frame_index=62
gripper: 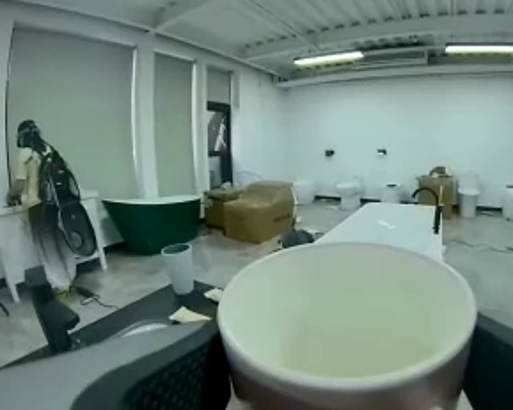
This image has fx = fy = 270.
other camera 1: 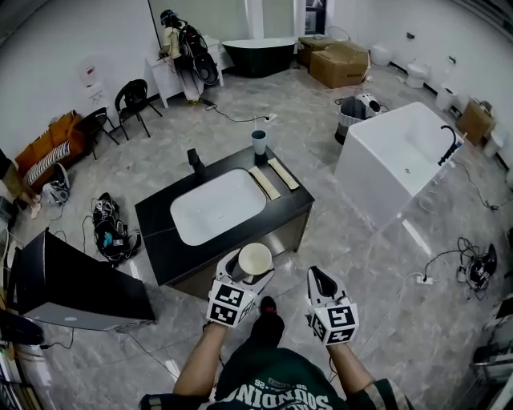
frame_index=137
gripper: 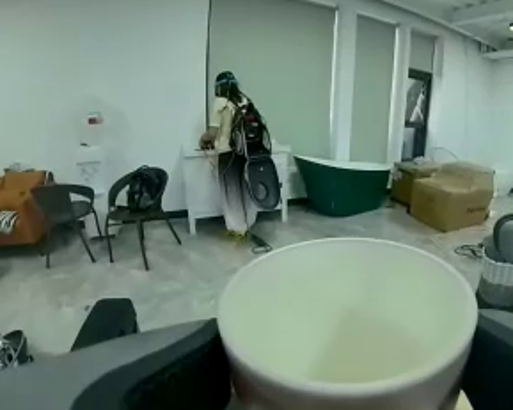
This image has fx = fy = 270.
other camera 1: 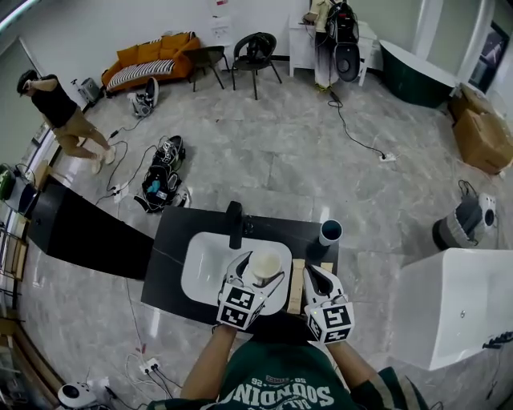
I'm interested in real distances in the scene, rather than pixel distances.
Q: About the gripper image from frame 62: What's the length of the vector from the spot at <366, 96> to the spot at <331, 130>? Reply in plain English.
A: Roughly 3.2 ft in a straight line.
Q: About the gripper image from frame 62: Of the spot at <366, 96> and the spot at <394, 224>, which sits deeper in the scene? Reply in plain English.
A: The more distant is the spot at <366, 96>.
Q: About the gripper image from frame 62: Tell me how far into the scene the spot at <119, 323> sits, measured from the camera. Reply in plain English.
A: The spot at <119, 323> sits about 2.0 ft away.
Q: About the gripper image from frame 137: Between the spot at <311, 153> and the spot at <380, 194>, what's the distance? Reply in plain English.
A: It's about 3.3 ft.
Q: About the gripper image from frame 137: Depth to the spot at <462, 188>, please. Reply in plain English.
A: Estimated at 7.0 ft.
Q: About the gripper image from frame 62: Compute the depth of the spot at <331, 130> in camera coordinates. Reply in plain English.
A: 16.6 ft from the camera.
